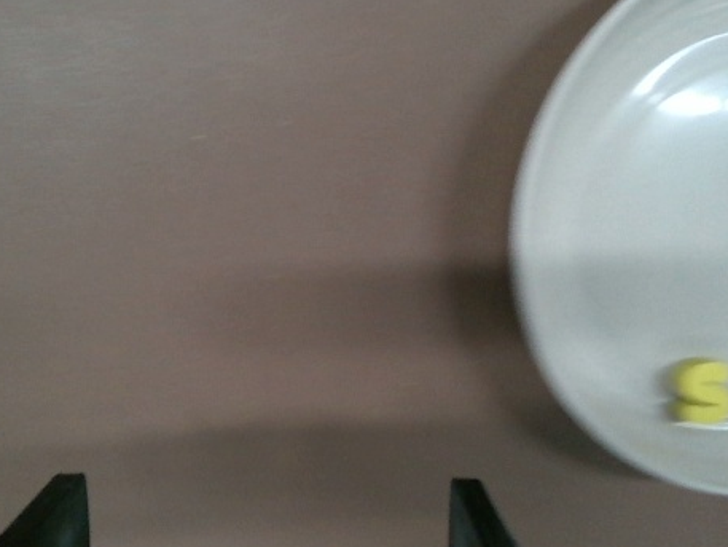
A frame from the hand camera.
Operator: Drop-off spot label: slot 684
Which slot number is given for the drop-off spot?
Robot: Slot 684
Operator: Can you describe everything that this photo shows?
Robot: A pale, glossy round dish is partly in view at the right, with a small yellow S-shaped piece on it. It rests on a plain brownish surface crossed by soft shadows. Two dark gripper fingertips poke in along the bottom edge.
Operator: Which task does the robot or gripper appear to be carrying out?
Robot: It may be a pick-and-place task involving the small yellow piece, though the photo alone doesn't make that certain.
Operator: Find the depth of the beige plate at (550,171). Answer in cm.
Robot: About 21.6 cm
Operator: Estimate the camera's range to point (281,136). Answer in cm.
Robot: About 22.2 cm
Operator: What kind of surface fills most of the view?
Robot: It is a plain, smooth, brownish surface, probably a tabletop.
